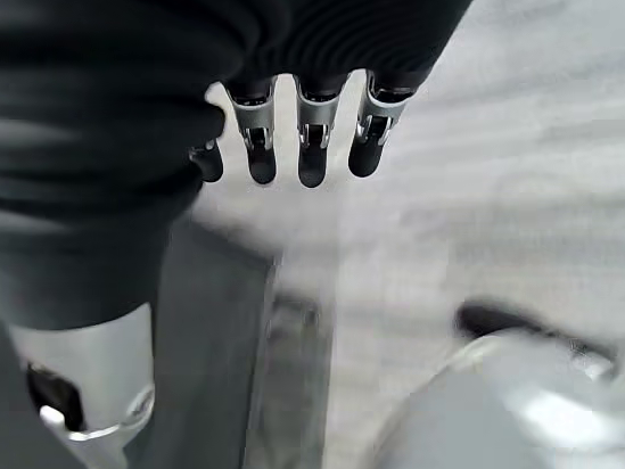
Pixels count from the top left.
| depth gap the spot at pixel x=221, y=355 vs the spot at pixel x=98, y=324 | 29.1 centimeters. |
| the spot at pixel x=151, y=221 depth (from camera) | 6.4 centimeters. |
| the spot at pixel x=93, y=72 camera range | 4.8 centimeters. |
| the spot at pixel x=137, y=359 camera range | 6.8 centimeters. |
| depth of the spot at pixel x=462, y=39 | 74.4 centimeters. |
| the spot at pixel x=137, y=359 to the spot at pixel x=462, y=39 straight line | 84.4 centimeters. |
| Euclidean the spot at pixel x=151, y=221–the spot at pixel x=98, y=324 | 2.1 centimeters. |
